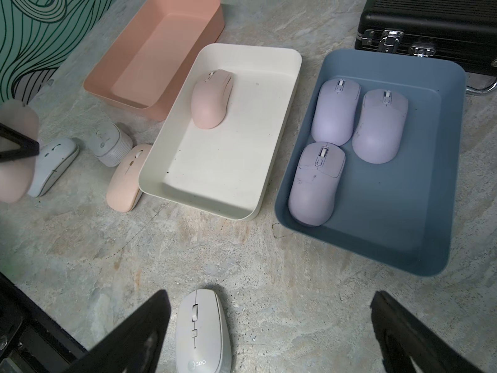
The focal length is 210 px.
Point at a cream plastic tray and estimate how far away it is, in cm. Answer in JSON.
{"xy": [205, 168], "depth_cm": 34.0}
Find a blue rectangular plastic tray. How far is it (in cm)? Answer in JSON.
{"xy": [389, 222], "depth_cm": 26.8}
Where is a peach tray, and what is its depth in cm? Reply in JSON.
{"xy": [137, 78], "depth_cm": 44.4}
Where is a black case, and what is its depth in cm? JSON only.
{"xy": [468, 33], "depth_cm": 27.2}
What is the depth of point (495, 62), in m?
0.280
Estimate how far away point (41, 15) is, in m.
0.501
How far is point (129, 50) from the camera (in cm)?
45.7
